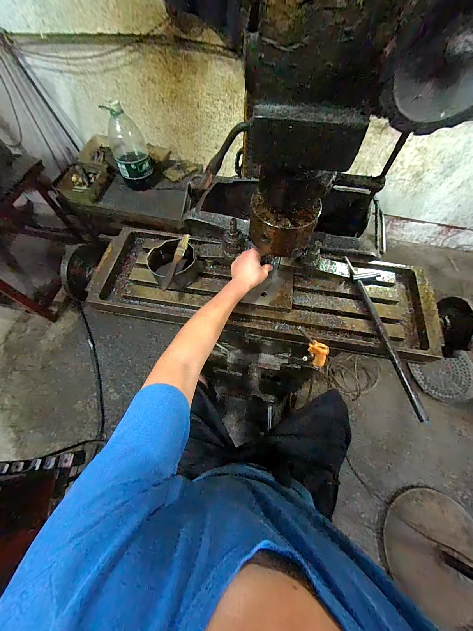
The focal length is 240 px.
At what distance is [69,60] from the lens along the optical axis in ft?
4.215

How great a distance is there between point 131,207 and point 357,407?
5.598ft

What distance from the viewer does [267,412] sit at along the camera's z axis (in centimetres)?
66.0

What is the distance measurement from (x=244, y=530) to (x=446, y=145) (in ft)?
6.098

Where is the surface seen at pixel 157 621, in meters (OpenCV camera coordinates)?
(-0.049, 0.190, 0.147)

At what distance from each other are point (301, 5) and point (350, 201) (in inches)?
22.66

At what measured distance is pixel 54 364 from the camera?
4.543ft

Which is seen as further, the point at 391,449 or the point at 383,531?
the point at 391,449

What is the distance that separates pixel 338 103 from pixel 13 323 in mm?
1949

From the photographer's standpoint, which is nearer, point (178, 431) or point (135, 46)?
point (178, 431)

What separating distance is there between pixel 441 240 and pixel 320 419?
1852 millimetres

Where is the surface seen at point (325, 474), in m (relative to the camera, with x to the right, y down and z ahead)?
(0.213, 0.378, 0.565)

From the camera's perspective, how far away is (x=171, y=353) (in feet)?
1.136

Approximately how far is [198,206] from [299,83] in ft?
1.530

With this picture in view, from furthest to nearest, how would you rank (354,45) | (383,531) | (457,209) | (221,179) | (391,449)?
(457,209) → (391,449) → (383,531) → (221,179) → (354,45)

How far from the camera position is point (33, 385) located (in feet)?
4.298

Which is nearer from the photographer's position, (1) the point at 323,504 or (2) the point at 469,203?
(1) the point at 323,504

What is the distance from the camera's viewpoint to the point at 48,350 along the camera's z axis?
1408 millimetres

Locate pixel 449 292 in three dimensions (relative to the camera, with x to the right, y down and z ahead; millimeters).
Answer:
(1576, -169, 1751)

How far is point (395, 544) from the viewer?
1.045 m

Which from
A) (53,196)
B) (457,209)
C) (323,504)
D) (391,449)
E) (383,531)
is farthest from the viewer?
(457,209)

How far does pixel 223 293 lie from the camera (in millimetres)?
450

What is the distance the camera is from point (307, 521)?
305 mm
